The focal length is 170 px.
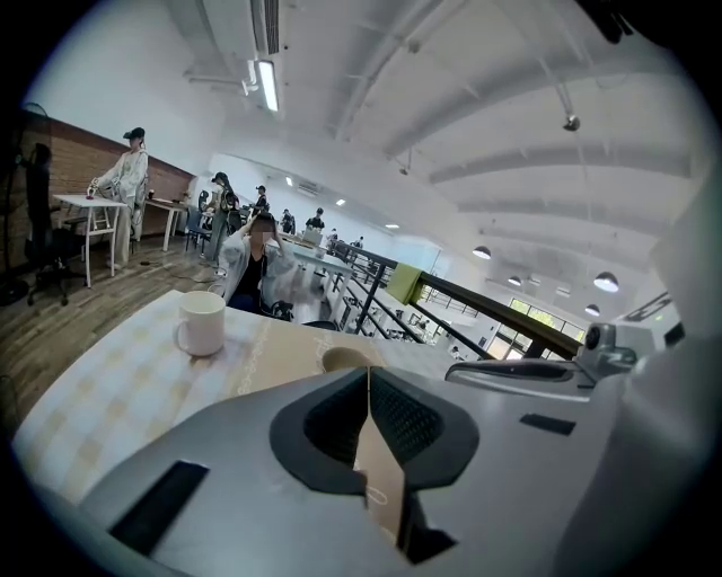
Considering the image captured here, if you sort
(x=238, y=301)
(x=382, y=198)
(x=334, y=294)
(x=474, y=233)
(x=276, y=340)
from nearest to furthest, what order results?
(x=276, y=340)
(x=238, y=301)
(x=334, y=294)
(x=382, y=198)
(x=474, y=233)

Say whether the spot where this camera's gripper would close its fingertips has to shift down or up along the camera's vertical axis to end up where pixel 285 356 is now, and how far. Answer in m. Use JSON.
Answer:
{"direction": "down", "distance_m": 0.091}

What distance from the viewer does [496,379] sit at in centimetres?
9.0

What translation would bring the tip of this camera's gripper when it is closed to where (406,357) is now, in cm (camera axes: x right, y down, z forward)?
(12.3, 17.2, 39.3)

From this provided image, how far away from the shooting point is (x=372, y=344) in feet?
1.675

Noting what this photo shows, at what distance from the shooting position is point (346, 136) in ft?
10.046

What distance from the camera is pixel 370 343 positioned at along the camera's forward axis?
1.686 feet

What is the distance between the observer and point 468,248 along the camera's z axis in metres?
5.410

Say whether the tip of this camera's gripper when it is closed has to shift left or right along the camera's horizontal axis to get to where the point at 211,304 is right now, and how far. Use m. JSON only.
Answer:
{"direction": "left", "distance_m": 0.257}

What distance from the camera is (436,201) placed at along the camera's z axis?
4467mm

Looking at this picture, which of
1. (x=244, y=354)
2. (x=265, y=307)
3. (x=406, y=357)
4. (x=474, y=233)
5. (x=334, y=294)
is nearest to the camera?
(x=244, y=354)

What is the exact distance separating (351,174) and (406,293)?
3750 mm

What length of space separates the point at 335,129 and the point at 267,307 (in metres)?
3.919

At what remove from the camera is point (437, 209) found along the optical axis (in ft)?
14.955

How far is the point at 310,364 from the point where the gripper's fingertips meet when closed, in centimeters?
26.9

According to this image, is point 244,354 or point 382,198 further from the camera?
point 382,198

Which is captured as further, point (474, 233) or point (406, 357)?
point (474, 233)

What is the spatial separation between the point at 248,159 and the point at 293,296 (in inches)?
133.26

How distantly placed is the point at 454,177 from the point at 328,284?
12.451ft

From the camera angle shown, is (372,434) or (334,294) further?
(334,294)

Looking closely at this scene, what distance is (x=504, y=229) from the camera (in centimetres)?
430.0

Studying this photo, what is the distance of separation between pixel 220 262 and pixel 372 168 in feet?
12.717

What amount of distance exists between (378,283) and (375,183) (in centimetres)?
338.4

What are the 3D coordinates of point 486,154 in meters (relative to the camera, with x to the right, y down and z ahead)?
(2.362, -2.553, 2.382)

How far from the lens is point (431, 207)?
451.0 centimetres

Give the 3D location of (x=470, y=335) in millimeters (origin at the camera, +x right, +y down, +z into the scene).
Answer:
(4899, 2282, 6975)

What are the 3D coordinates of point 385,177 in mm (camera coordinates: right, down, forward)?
(518, -2781, 3901)
